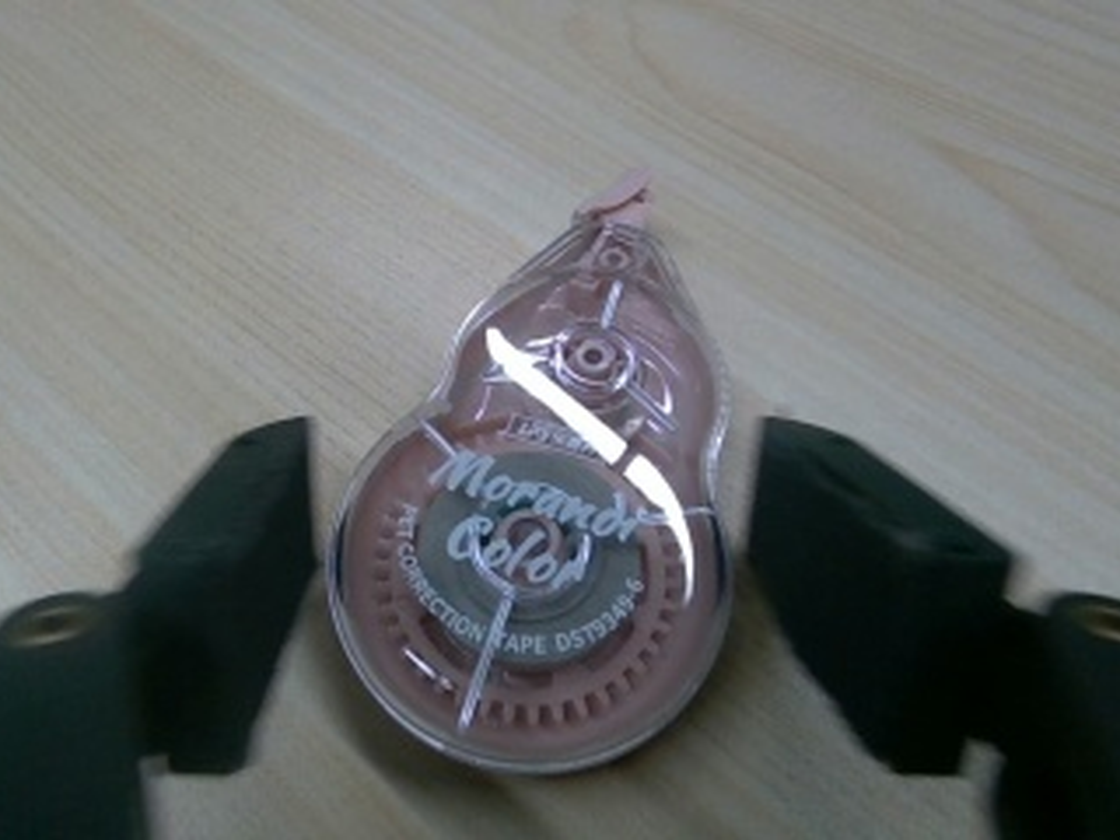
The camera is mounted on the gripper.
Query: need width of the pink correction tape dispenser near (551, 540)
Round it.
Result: 4 cm
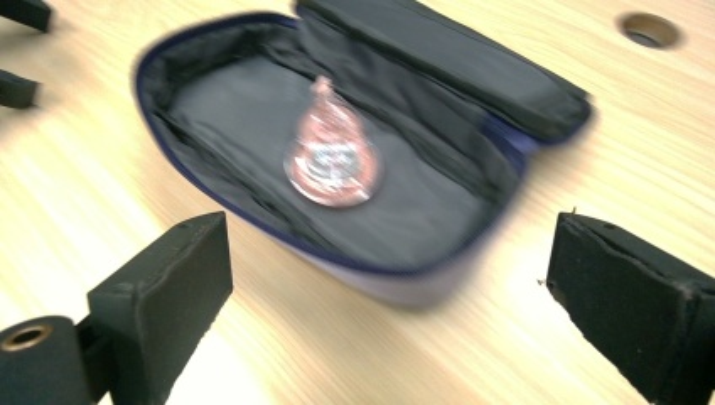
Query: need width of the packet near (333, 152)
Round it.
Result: 5 cm
